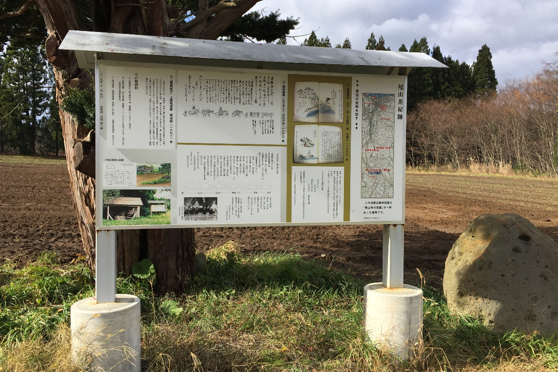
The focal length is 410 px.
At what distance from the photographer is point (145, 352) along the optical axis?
3006 millimetres

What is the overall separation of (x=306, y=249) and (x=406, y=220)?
3941 mm

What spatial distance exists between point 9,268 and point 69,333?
216 centimetres

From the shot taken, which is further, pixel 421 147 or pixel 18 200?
pixel 421 147

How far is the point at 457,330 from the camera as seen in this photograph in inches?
138

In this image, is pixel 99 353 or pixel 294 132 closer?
pixel 99 353

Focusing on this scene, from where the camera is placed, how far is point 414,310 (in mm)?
3108

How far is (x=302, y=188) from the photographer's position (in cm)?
321

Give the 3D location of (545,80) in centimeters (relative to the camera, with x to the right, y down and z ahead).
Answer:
(1743, -689, 2665)

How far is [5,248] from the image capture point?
566 centimetres

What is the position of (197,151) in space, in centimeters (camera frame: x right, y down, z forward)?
(-61, -26, 304)

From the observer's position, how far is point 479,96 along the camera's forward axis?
38270 millimetres

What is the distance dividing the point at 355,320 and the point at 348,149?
1.48 metres

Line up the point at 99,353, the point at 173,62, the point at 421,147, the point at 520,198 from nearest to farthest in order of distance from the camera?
1. the point at 99,353
2. the point at 173,62
3. the point at 520,198
4. the point at 421,147

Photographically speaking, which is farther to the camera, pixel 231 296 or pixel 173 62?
pixel 231 296

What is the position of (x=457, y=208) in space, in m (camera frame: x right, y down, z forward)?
(4.93, 0.61, 11.29)

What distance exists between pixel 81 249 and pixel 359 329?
4.24 metres

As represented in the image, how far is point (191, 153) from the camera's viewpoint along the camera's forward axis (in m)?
3.03

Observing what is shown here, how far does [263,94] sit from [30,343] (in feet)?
7.86

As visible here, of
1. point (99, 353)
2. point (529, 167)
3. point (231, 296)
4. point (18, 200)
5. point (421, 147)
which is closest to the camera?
point (99, 353)

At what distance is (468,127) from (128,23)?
1283 inches

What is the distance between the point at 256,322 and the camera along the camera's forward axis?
3.50 meters

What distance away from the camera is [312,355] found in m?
3.12
